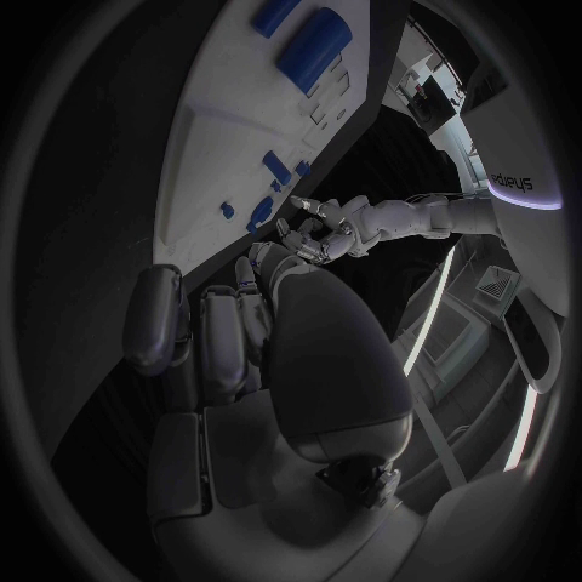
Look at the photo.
1. Depth comparison between the point at (344, 144) and the point at (415, 264): which is farther?
The point at (415, 264)
2. What depth would a depth sensor at the camera report for the point at (250, 142)? A rough figure will do. Say it as you would aloud.
Five inches
3. how far past the point at (152, 204) is the point at (292, 158), depth-wise
A rough figure will do. Say it as you would aloud.
Six inches
4. Estimate depth: the point at (232, 171). A rough figure will do. Say it as you would aloud.
Six inches
